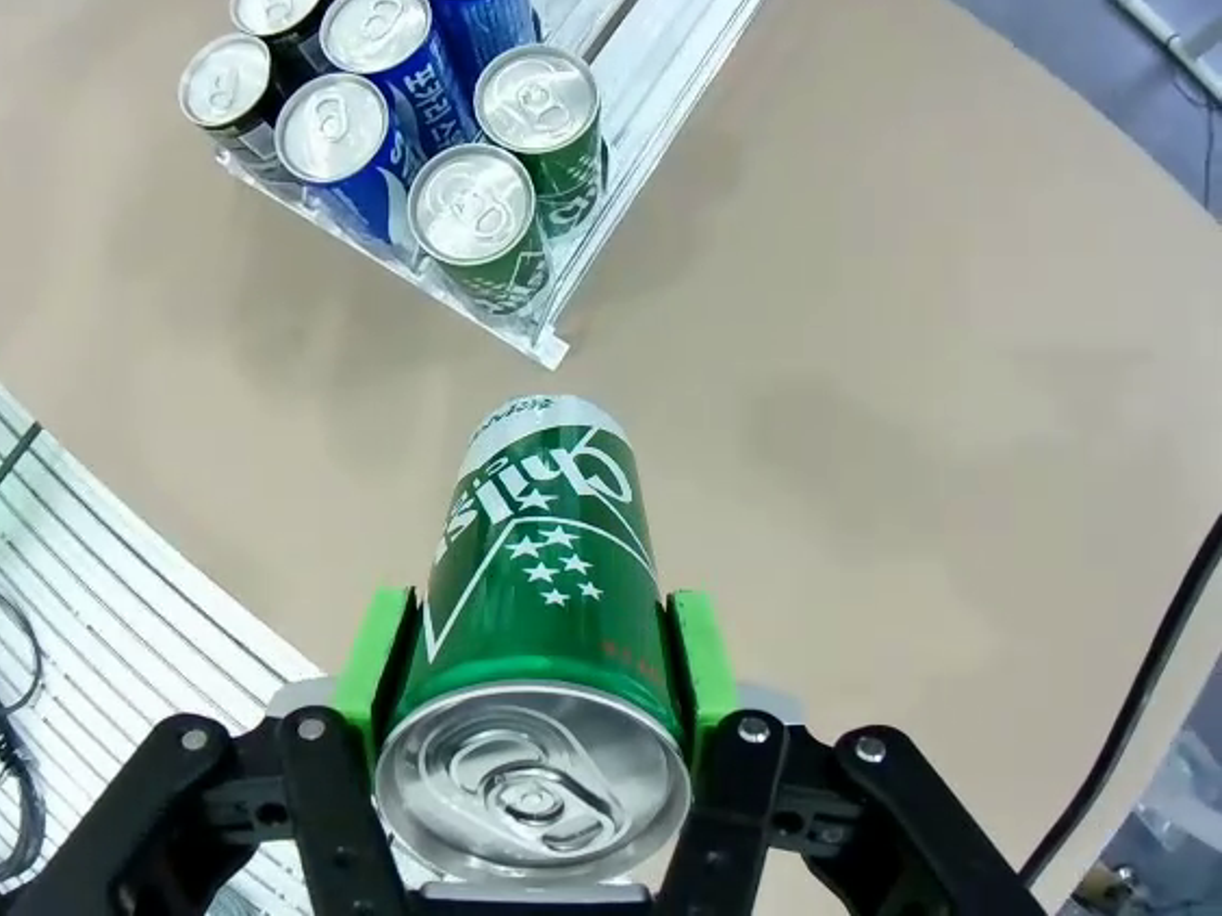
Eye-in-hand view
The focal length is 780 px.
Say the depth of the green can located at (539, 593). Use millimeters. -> The green can located at (539, 593) sits about 122 millimeters away.
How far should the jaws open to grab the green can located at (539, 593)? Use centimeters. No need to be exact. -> Just about 4 centimeters.
